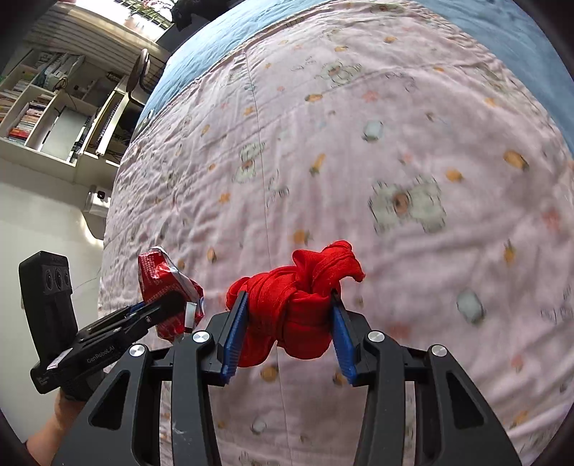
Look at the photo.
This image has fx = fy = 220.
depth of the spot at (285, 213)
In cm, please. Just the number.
20
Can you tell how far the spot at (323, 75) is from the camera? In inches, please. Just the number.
8
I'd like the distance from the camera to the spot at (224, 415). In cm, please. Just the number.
19
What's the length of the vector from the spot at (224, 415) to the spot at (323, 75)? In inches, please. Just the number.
17
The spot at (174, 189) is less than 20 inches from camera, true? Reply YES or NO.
YES
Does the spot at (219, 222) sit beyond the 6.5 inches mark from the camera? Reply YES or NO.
YES
